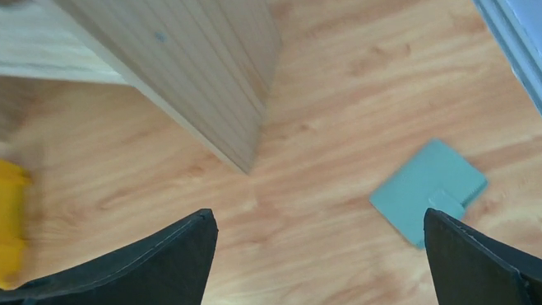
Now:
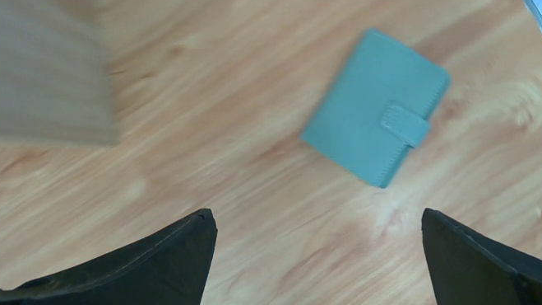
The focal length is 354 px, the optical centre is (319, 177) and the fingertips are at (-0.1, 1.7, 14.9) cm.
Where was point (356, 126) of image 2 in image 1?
[410, 199]
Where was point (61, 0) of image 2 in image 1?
[253, 85]
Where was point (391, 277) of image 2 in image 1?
out of view
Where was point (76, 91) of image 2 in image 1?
[242, 133]
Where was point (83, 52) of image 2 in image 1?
[252, 114]
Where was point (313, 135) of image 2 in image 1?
[378, 199]
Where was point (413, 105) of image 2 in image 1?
[455, 193]
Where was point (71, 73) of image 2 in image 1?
[244, 123]
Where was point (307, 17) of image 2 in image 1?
[393, 124]
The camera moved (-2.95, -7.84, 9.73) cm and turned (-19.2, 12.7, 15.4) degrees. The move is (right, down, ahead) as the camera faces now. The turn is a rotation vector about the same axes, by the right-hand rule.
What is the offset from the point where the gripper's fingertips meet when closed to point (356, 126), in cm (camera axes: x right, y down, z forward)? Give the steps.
Match in image 1: (410, 199)
Lens distortion: small
Corrected for the turn = (410, 199) rotated by (19.2, -12.7, -15.4) degrees = (318, 65)
Shift in y = 65 - 126 = -61 px
Pixels from centre = 65 - 177 = -112 px
Depth = (focal length * move down - pixels from centre * move ahead) / shift = (354 * (-7.84) - (-112) * 9.73) / (-61) = (-2775.36 - (-1089.76)) / (-61) = -1685.6 / (-61) = 27.6 cm
Right of the camera = (x - centre x) * depth / focal length = (356 - 319) * 27.6 / 354 = 2.9 cm
Down from the camera = (y - centre y) * depth / focal length = (126 - 177) * 27.6 / 354 = -4.0 cm
From the fingertips = (right, down, depth) - fingertips = (2.9, -4.0, 27.6) - (-0.1, 1.7, 14.9) = (3.0, -5.7, 12.7) cm
Would the fingertips close on that exact spot? no
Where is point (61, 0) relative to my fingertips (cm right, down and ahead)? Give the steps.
Match in image 1: (253, 85)
Lens distortion: too large to triangulate
Depth by eye: about 23.8 cm
Right of the camera: about -17.6 cm
Down from the camera: about -12.1 cm
From the fingertips = (right, down, depth) - fingertips = (-17.6, -12.1, 23.8) - (-0.1, 1.7, 14.9) = (-17.5, -13.8, 8.9) cm
Would the fingertips close on that exact spot? no
